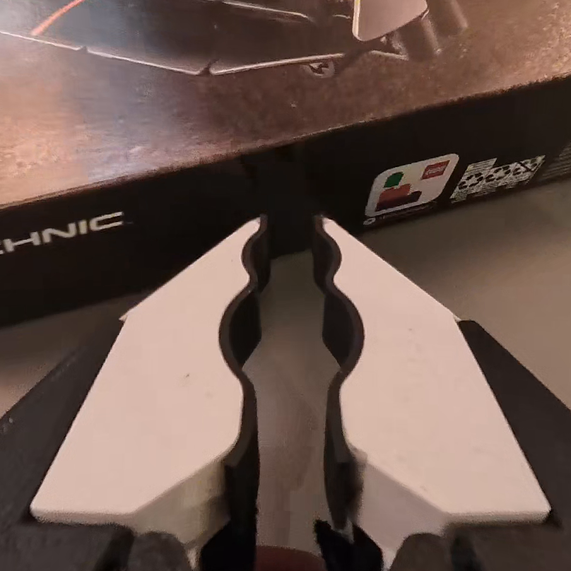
| measured depth of pixel 177,456 (cm) | 7.1 |
| pixel 279,285 z-depth (cm) | 19.1 |
| pixel 96,301 vs pixel 288,159 farther | pixel 96,301 |
| distance camera to pixel 515,38 (cm) | 14.5 |
